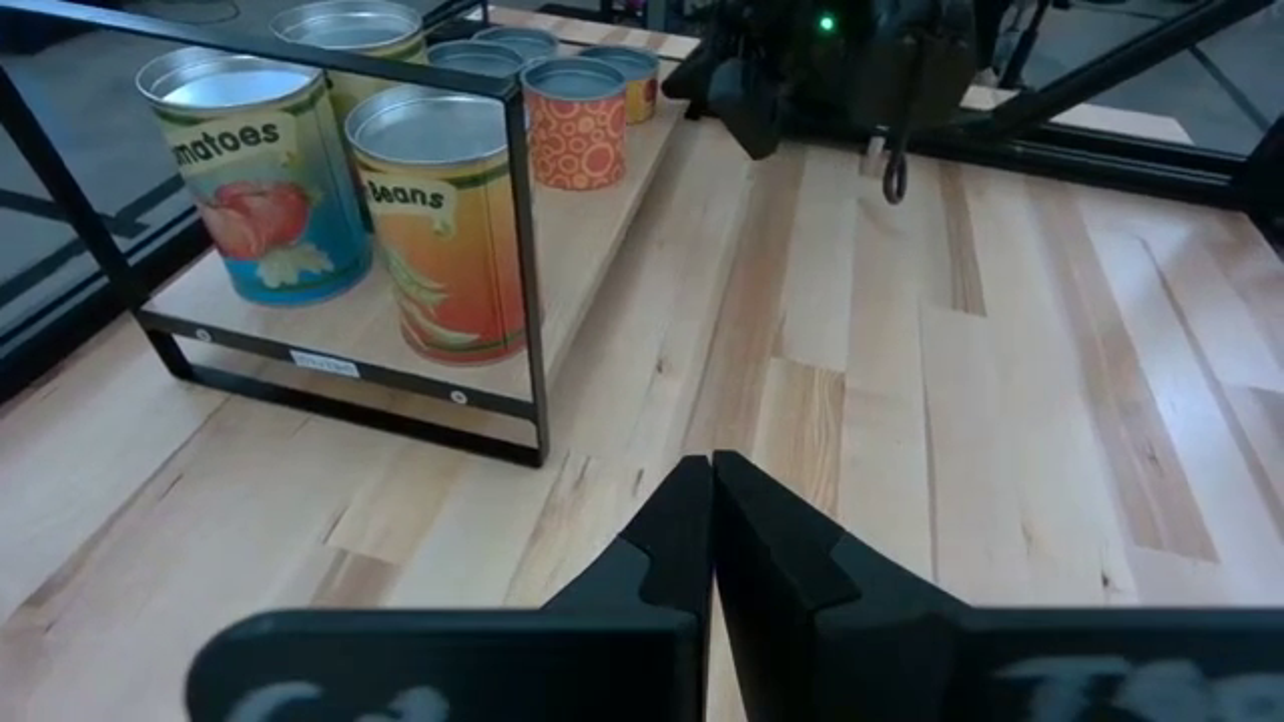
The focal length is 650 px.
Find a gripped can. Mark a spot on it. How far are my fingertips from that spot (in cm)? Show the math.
Where the fingertips would meet: pixel (708, 482), depth ≈ 11.0 cm
Gripped can: pixel (572, 87), depth ≈ 39.2 cm
Forward = object depth - fingertip depth = 39.2 - 11.0 = 28.2 cm
Right of the fingertips ≈ -5.6 cm
Down from the fingertips ≈ -19.0 cm
Distance = √(forward² + right² + down²) = √(28.2² + (-5.6)² + (-19.0)²) = 34.5 cm
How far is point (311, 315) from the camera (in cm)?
31.2
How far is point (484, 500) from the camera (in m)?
0.300
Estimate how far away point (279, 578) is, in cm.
26.7
